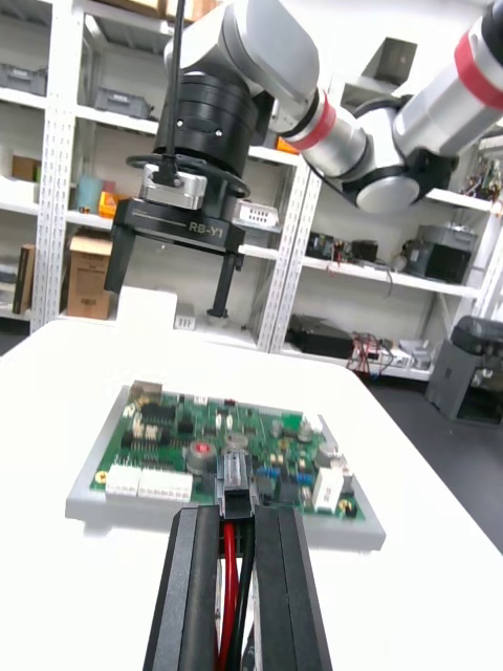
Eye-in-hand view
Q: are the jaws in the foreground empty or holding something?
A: They're holding a connector with red and black wires.
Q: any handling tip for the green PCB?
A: Hold it by the edges, avoid the components
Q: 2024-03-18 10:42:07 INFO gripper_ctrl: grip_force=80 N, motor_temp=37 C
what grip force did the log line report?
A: The log reports a grip force of 80 N.
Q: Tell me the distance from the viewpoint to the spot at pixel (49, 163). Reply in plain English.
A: The range from the camera to the spot at pixel (49, 163) is 7.2 ft.
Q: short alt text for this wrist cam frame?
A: Gripper holding a wired connector at a circuit board
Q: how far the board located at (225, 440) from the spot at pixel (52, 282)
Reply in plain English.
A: The distance separating the board located at (225, 440) and the spot at pixel (52, 282) is roughly 7.7 ft.
